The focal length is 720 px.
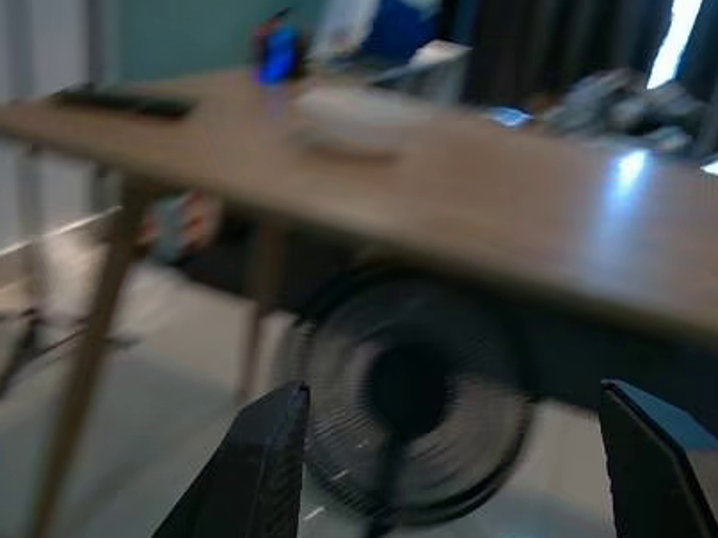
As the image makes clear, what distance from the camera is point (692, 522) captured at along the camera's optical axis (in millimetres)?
77

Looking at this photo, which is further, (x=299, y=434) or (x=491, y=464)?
(x=491, y=464)

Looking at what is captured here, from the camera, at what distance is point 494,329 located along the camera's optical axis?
86.7cm

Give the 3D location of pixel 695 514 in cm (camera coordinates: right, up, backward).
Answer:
(3.7, -2.7, -7.7)

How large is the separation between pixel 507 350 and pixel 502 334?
2.0 centimetres

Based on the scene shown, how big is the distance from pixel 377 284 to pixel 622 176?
0.357 meters

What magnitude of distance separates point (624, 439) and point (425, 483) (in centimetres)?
79.3

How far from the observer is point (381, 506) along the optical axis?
86.4 cm

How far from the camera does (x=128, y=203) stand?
2.825 feet

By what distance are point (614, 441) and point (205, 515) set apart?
5.8 cm

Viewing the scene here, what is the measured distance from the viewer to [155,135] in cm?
82.6

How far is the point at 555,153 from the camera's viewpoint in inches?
40.53

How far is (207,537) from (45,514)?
42.24 inches

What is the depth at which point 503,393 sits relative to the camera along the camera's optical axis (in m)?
0.870

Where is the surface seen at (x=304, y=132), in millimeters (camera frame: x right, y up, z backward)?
(-67, 168, -912)

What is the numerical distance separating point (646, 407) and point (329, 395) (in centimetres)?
82.0

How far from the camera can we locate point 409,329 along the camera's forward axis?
89.8 cm

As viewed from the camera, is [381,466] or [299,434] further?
[381,466]

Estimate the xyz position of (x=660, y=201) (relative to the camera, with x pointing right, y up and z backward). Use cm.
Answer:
(35.7, 8.0, -85.8)

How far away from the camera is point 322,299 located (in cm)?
91.8
